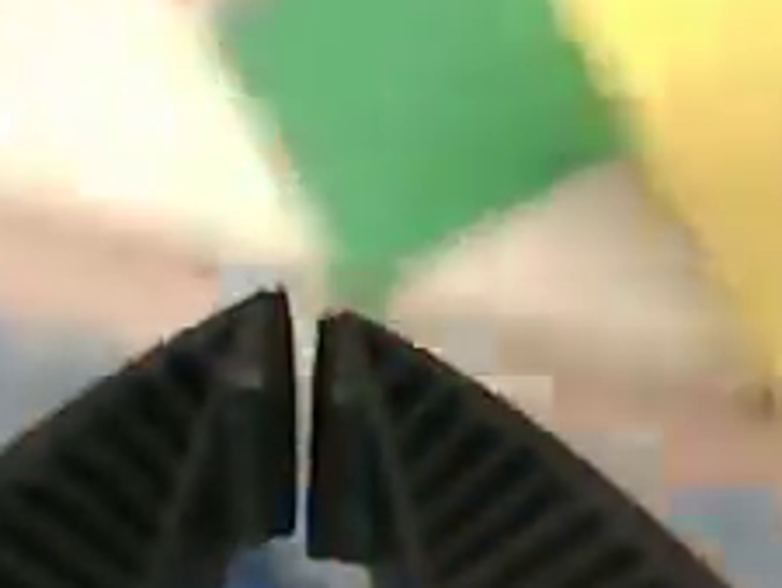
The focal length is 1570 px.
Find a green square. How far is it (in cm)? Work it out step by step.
Pixel: (411, 71)
Edges: (284, 146), (548, 5)
Size in the image = sqrt((548 - 284)^2 + (146 - 5)^2) = 299 px
Real size: about 3.3 cm
Distance = focal length * real size / size in the image = 1570 * 3.3 / 299 = 17.3 cm
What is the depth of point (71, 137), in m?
0.178
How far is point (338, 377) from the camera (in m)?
0.118
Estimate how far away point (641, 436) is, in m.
0.179
